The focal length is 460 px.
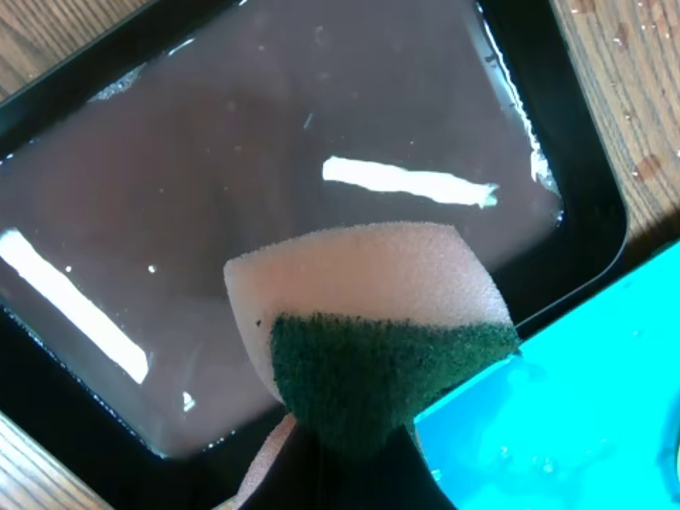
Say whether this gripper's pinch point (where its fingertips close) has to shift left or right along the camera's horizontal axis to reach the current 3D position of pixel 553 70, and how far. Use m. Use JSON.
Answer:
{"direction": "right", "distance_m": 0.087}

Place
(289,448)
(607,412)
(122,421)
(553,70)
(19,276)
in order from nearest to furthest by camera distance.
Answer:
(289,448) < (553,70) < (19,276) < (122,421) < (607,412)

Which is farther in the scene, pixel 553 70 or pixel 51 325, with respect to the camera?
pixel 51 325

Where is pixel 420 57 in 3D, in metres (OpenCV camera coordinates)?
(0.036, -0.088, 0.205)

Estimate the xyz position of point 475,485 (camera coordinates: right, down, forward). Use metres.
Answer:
(0.087, 0.148, 0.292)

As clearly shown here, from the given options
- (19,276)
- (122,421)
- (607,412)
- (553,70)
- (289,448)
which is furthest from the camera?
(607,412)

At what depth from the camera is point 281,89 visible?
201mm

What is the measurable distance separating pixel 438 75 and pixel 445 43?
0.046ft

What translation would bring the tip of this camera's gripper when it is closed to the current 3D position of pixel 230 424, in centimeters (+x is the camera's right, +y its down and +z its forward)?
(-6.0, 5.8, 15.6)

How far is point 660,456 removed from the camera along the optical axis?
0.31 m

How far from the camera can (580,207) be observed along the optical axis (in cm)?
22.5

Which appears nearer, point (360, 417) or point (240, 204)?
point (360, 417)

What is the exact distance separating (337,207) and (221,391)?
0.380 ft

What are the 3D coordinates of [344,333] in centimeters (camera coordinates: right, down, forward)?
(0.1, 1.2, 7.2)

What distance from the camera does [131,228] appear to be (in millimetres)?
211

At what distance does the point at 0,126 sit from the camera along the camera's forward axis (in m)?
0.17

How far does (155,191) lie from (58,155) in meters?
0.04

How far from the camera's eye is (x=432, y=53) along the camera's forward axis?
8.05 inches

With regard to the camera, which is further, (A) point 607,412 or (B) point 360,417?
(A) point 607,412

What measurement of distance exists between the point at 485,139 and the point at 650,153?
0.10 m

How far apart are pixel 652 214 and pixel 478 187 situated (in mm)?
107

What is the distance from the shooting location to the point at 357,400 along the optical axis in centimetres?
7.2

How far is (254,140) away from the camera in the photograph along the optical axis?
0.677 ft

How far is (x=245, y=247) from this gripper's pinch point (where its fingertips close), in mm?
140

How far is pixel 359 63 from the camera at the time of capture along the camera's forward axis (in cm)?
20.2

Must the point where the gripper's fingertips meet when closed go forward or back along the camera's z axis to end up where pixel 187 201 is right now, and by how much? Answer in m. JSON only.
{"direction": "forward", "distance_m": 0.116}

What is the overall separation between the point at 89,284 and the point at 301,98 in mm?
130
